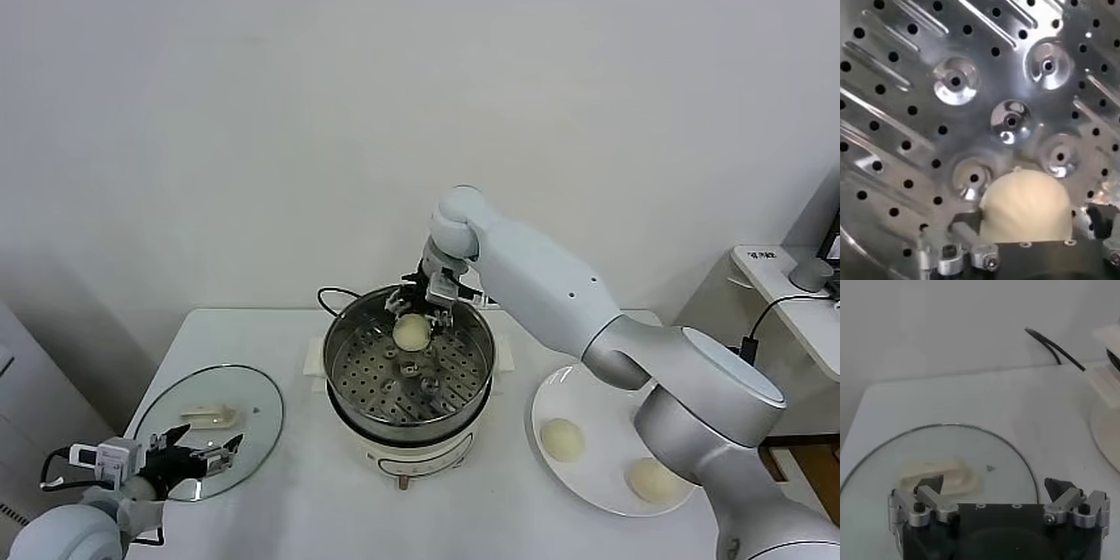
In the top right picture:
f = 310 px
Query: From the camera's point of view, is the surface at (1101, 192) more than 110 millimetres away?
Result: yes
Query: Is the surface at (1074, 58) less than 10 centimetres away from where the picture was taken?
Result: no
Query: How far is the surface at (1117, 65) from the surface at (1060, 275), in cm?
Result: 18.4 centimetres
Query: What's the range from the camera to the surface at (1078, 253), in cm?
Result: 14.7 centimetres
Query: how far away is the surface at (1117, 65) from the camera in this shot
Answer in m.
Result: 0.245 metres
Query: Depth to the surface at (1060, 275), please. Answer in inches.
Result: 5.2 inches
